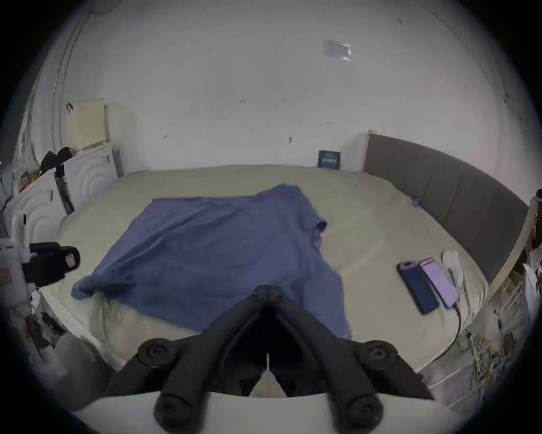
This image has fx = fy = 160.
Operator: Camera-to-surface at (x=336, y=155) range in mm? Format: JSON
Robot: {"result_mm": 1106}
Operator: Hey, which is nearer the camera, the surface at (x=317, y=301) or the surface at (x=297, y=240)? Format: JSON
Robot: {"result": "surface at (x=317, y=301)"}
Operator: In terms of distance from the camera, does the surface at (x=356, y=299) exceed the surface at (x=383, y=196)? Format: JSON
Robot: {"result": false}
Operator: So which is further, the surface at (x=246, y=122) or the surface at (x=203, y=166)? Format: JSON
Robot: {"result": "surface at (x=203, y=166)"}
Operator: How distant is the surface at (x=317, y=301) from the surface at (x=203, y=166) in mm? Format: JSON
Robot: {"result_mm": 1203}
